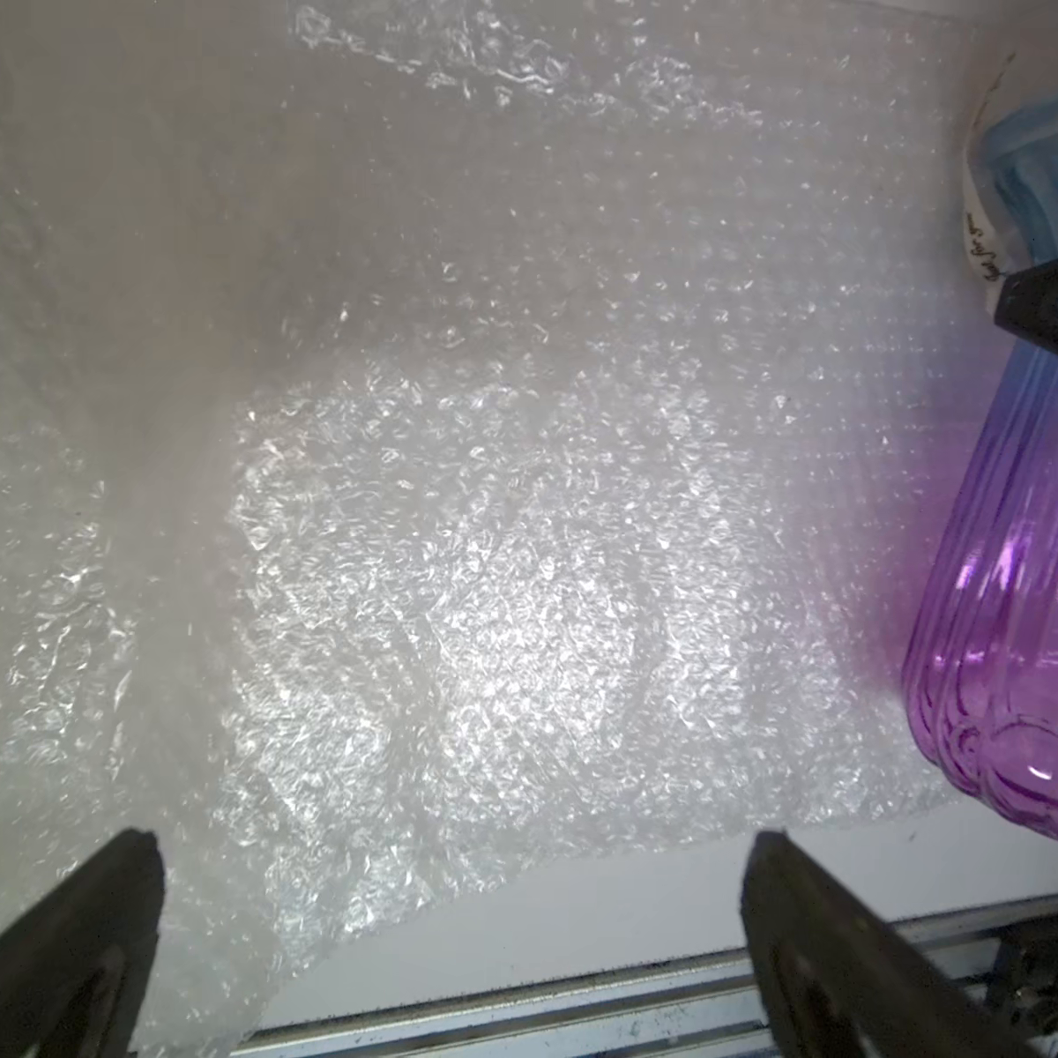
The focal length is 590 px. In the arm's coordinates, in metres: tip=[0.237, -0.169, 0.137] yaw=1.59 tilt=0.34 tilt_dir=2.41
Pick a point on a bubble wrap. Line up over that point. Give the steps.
Bubble wrap: at (432, 550)
Where the gripper would land: (374, 601)
Gap right in the image ≈ 0.021 m
Gap up in the image ≈ 0.017 m
Image right, in the arm's axes = (cos(yaw), sin(yaw)) = (cos(1.59), sin(1.59)) = (-0.019, 1.000)
Image up, in the arm's axes = (-sin(yaw), cos(yaw)) = (-1.000, -0.019)
Move = gap right × image right + gap up × image up = 0.021 × (-0.019, 1.000) + 0.017 × (-1.000, -0.019) = (-0.017, 0.021) m
Target = tip + move = (0.237, -0.169) + (-0.017, 0.021) = (0.220, -0.148) m
Length of the move = √((-0.017)² + 0.021²) = 0.027 m
Lined up before the move (within 0.02 m)? 0.027 ≥ 0.02, so no
